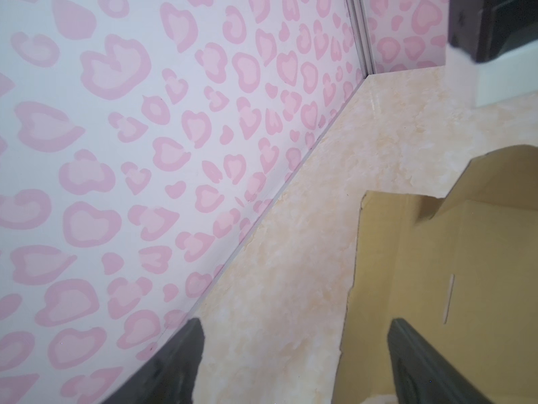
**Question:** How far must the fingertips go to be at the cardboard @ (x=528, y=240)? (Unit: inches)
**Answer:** 8.1 inches

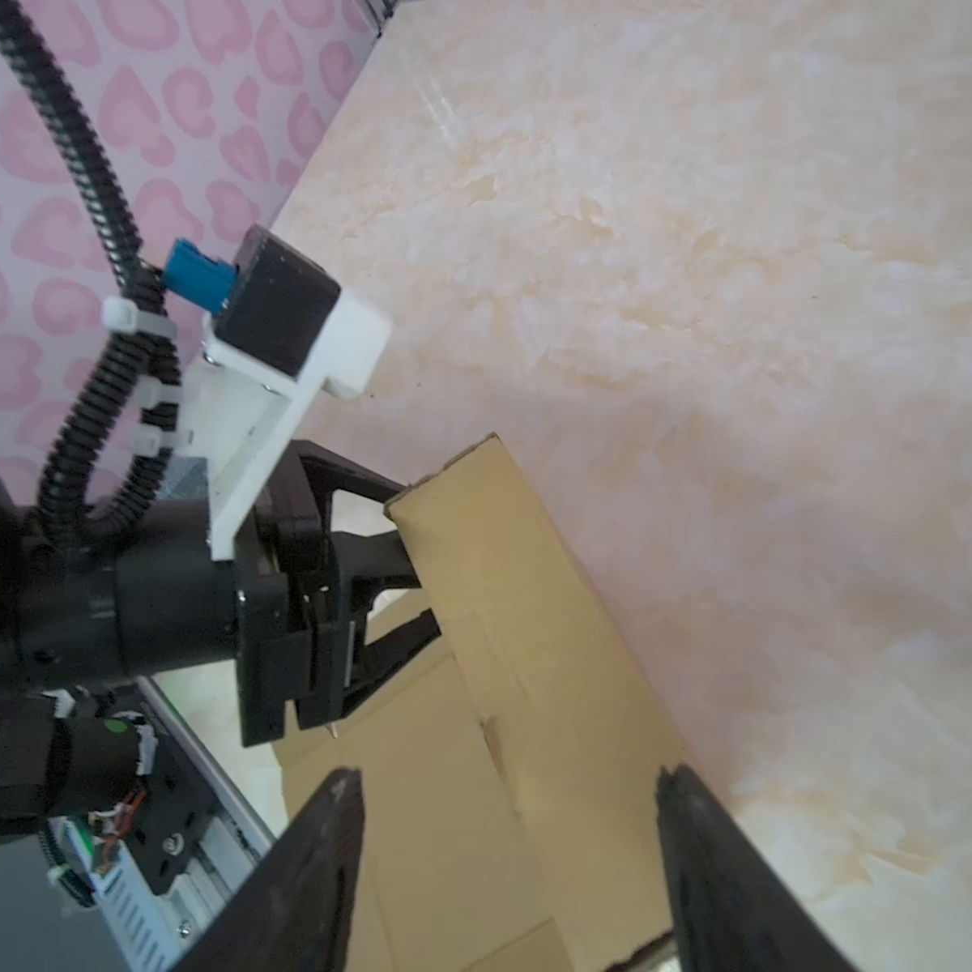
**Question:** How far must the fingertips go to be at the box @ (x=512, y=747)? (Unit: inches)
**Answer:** 2.3 inches

